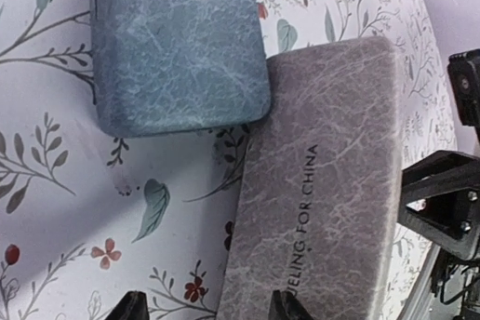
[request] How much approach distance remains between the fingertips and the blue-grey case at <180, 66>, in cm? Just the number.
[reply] 4.2
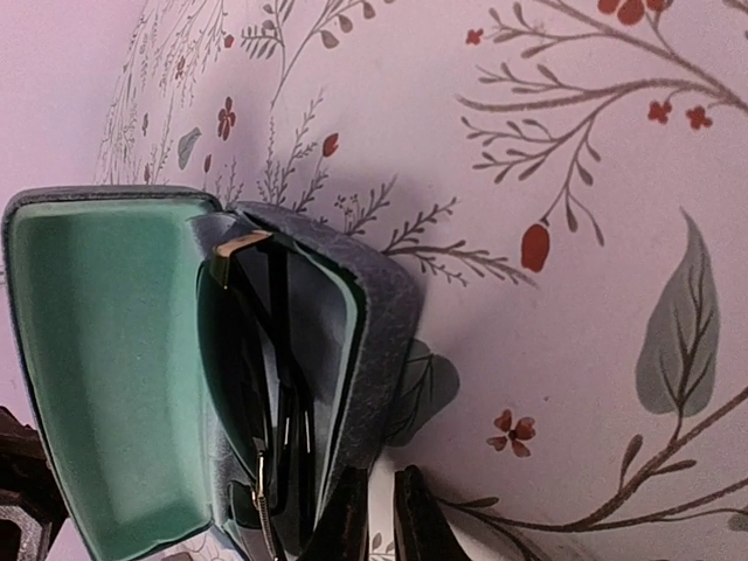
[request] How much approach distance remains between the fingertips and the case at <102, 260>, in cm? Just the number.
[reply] 1.8
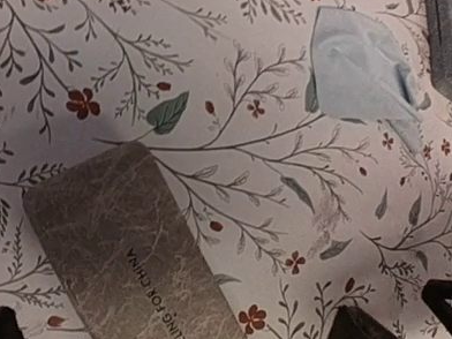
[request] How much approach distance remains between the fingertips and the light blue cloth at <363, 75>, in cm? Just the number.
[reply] 21.0
